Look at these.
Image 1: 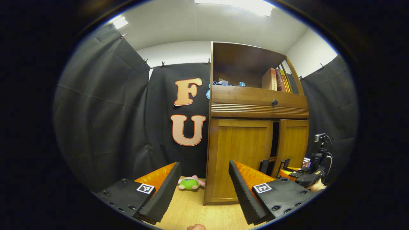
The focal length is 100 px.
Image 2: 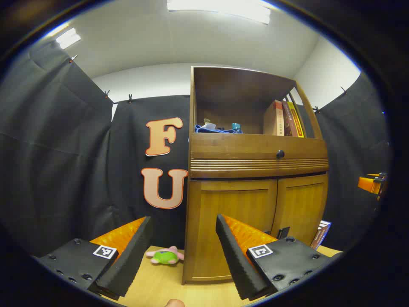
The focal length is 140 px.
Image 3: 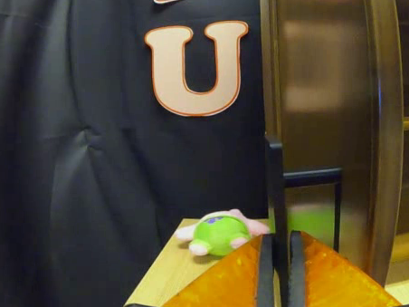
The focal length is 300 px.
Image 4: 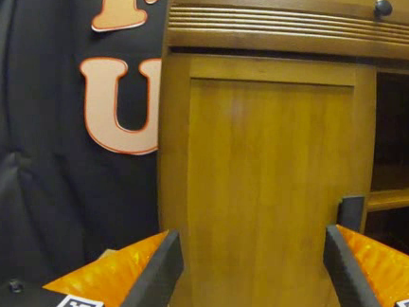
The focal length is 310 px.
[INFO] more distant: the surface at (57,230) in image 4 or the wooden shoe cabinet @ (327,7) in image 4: surface at (57,230) in image 4
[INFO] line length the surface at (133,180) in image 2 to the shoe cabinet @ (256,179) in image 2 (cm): 80.8
